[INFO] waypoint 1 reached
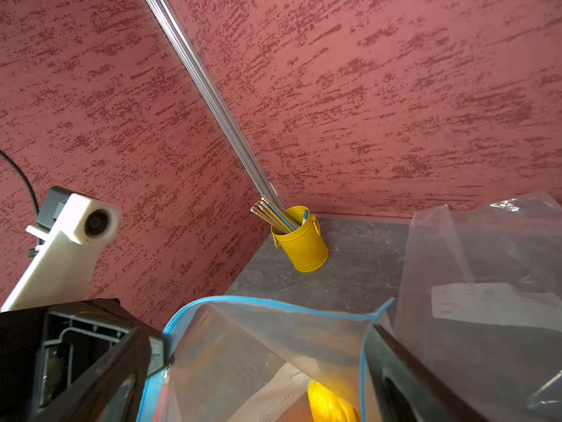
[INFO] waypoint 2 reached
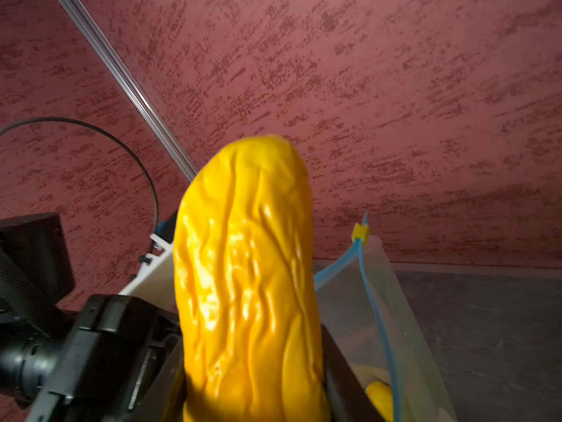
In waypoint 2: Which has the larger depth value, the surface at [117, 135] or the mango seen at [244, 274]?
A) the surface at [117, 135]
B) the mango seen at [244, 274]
A

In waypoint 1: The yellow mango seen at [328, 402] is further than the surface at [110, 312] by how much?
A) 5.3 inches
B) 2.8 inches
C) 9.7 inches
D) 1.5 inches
B

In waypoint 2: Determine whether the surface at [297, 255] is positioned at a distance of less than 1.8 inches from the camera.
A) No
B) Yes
A

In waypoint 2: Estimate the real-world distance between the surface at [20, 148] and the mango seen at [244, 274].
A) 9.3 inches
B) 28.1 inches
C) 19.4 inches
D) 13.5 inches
B

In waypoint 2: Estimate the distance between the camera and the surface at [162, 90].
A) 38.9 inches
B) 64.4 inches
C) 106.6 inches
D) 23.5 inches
D

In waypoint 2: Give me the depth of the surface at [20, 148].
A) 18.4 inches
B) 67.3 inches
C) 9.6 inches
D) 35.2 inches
A

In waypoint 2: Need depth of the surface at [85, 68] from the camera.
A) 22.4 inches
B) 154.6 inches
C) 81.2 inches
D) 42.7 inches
A

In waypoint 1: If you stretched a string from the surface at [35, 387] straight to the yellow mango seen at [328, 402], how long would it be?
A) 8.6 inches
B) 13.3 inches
A

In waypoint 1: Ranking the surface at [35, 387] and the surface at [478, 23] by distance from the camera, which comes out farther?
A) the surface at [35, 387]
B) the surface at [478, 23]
B

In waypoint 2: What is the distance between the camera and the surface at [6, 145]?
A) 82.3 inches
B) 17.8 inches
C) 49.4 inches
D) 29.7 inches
B

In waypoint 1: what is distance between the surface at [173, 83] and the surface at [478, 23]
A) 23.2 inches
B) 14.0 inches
A

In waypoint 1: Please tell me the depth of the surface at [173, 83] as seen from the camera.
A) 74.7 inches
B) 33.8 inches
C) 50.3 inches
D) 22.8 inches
D

